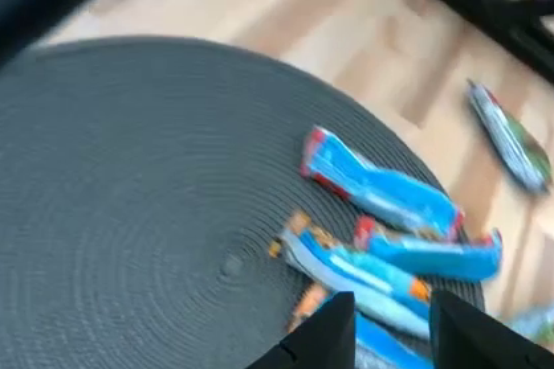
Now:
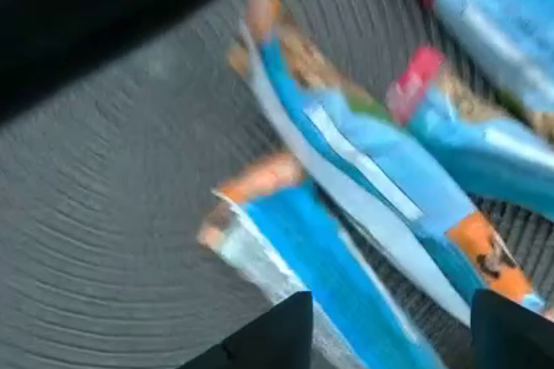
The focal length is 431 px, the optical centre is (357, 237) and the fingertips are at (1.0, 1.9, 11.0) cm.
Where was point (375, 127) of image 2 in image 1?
[359, 256]
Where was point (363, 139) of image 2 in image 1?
[357, 263]
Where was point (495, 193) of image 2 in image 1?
[417, 269]
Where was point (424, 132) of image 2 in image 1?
[376, 252]
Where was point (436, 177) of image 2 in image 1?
[392, 270]
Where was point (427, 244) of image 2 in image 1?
[403, 302]
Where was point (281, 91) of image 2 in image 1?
[316, 254]
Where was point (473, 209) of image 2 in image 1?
[414, 278]
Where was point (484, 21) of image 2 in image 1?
[377, 199]
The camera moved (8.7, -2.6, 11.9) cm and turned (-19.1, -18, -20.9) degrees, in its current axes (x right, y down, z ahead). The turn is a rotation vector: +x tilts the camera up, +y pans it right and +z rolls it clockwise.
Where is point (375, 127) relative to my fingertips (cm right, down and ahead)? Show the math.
Same point in image 1: (359, 256)
Lens distortion: small
Without the rotation = (359, 256) rotated by (19.1, 18, 20.9) degrees = (521, 134)
Shift in x = 521 - 375 = 146 px
Pixels from centre = 521 - 357 = 164 px
Depth = (focal length · move right - pixels from centre · move ahead) / shift = (431 · 8.7 - 164 · 11.9) / 146 = (3749.7 - 1951.6) / 146 = 1798.1 / 146 = 12.3 cm
Right of the camera = (x - centre x) · depth / focal length = (375 - 357) · 12.3 / 431 = 0.5 cm
Down from the camera = (y - centre y) · depth / focal length = (127 - 237) · 12.3 / 431 = -3.1 cm
Offset = (right, down, depth) - fingertips = (0.5, -3.1, 12.3) - (1.0, 1.9, 11.0) = (-0.5, -5.0, 1.3) cm
Between the fingers? no
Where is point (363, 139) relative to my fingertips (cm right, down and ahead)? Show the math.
Same point in image 1: (357, 263)
Lens distortion: small
Without the rotation = (357, 263) rotated by (19.1, 18, 20.9) degrees = (515, 141)
Shift in x = 515 - 363 = 152 px
Pixels from centre = 515 - 357 = 158 px
Depth = (focal length · move right - pixels from centre · move ahead) / shift = (431 · 8.7 - 158 · 11.9) / 152 = (3749.7 - 1880.2) / 152 = 1869.5 / 152 = 12.3 cm
Right of the camera = (x - centre x) · depth / focal length = (363 - 357) · 12.3 / 431 = 0.2 cm
Down from the camera = (y - centre y) · depth / focal length = (139 - 237) · 12.3 / 431 = -2.8 cm
Offset = (right, down, depth) - fingertips = (0.2, -2.8, 12.3) - (1.0, 1.9, 11.0) = (-0.8, -4.7, 1.3) cm
Between the fingers? no
